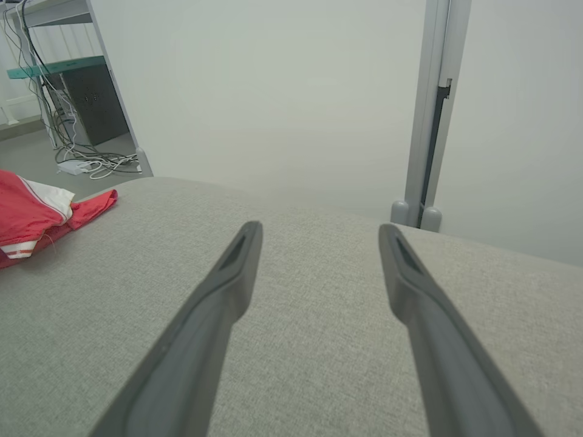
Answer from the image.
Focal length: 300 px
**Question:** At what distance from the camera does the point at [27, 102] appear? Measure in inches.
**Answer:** 96.4

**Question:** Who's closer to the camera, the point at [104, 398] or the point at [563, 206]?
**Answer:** point at [104, 398]

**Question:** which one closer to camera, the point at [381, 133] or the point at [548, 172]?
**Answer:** point at [548, 172]

